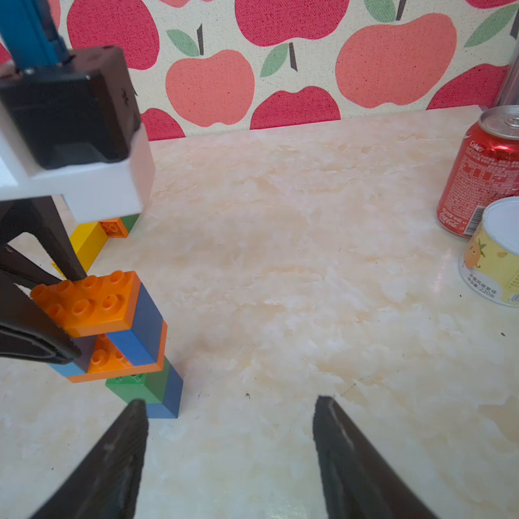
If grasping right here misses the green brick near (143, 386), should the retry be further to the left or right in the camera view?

left

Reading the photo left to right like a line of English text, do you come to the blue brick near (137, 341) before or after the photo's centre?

before

